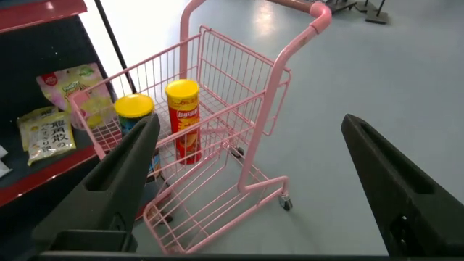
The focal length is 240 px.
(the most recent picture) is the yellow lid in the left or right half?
left
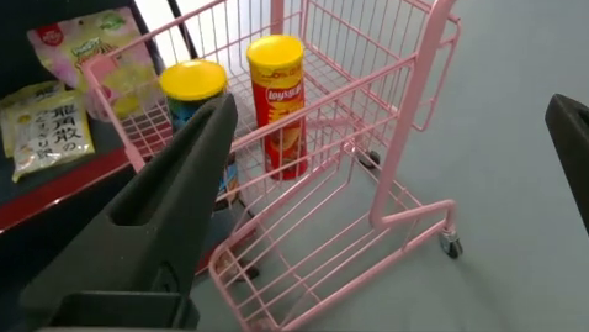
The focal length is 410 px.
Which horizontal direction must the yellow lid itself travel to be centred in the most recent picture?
right
